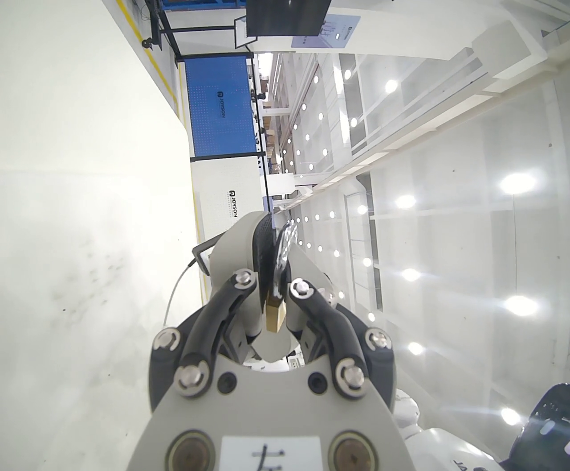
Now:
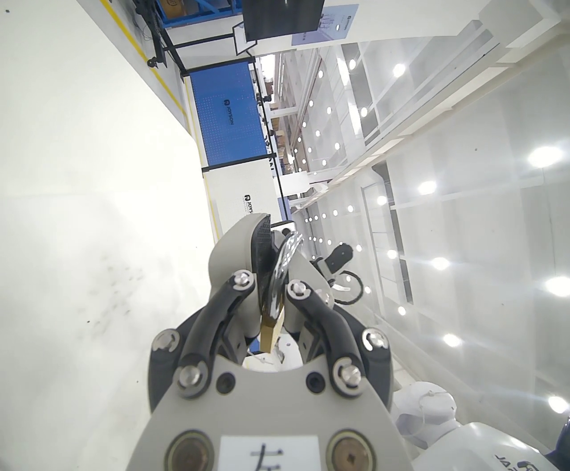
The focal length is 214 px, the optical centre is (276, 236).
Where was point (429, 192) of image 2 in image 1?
[407, 206]
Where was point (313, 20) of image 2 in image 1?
[315, 25]
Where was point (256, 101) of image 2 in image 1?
[250, 97]
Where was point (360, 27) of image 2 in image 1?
[359, 39]
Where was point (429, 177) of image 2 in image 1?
[409, 192]
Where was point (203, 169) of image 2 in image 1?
[191, 159]
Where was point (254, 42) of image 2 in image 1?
[255, 38]
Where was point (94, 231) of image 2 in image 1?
[77, 214]
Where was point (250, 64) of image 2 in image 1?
[248, 59]
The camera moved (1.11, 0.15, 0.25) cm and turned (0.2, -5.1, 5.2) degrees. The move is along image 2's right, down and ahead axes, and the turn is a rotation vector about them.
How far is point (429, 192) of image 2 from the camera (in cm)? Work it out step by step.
In image 1: (407, 206)
Lens distortion: small
Corrected for the turn = (407, 206) rotated by (-0.2, 5.1, -5.2) degrees = (431, 192)
Shift in x = 431 - 429 = 2 px, too small to triangulate
Depth by eye ≈ 433.9 cm
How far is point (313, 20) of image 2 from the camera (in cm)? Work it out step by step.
In image 1: (315, 25)
Lens distortion: too large to triangulate
Depth by eye ≈ 201.9 cm
